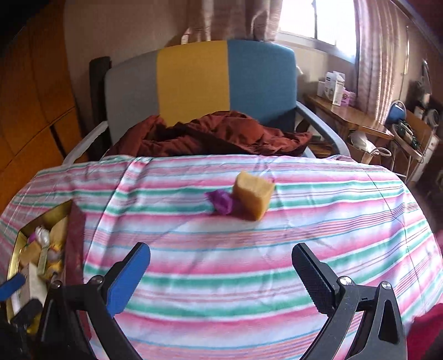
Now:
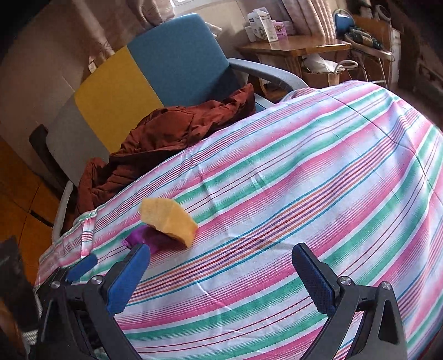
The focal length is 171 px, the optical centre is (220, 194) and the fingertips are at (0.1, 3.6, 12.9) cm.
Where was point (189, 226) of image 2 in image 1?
[266, 206]
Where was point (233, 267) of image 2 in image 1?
[288, 243]
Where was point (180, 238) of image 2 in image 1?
[259, 211]
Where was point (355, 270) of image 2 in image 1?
[355, 271]
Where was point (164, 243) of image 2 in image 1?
[236, 211]
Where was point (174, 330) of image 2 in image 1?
[227, 280]
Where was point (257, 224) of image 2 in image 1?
[307, 223]
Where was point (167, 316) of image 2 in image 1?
[223, 267]
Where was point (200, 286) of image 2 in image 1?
[260, 250]
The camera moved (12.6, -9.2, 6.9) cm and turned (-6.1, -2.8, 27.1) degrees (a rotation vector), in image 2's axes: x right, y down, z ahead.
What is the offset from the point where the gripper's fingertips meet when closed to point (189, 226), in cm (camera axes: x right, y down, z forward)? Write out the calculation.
In image 1: (266, 206)
Lens distortion: small
With the camera's turn undone = (266, 206) rotated by (6.1, 2.8, -27.1) degrees = (271, 164)
Shift in x = 271 − 189 = 82 px
Pixels from centre = 271 − 220 = 51 px
Depth = (focal length × move right − pixels from centre × move ahead) / shift = (171 × 12.6 − 51 × 6.9) / 82 = (2154.6 − 351.9) / 82 = 1802.7 / 82 = 22.0 cm
Right of the camera ≈ -4.1 cm
Down from the camera ≈ 4.3 cm
Offset = (right, down, depth) − fingertips = (-4.1, 4.3, 22.0) − (0.1, 3.6, 12.9) = (-4.2, 0.7, 9.1) cm
Would the fingertips close on that exact spot? no
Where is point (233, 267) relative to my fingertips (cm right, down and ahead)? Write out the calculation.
In image 1: (288, 243)
Lens distortion: small
With the camera's turn undone = (288, 243) rotated by (6.1, 2.8, -27.1) degrees = (307, 187)
Shift in y = 187 − 267 = -80 px
Pixels from centre = 187 − 194 = -7 px
Depth = (focal length × move down − pixels from centre × move ahead) / shift = (171 × (-9.2) − (-7) × 6.9) / (-80) = (-1573.2 − (-48.3)) / (-80) = -1524.9 / (-80) = 19.1 cm
Right of the camera ≈ 1.5 cm
Down from the camera ≈ 8.6 cm
Offset = (right, down, depth) − fingertips = (1.5, 8.6, 19.1) − (0.1, 3.6, 12.9) = (1.4, 5.0, 6.2) cm
Would the fingertips close on that exact spot? no
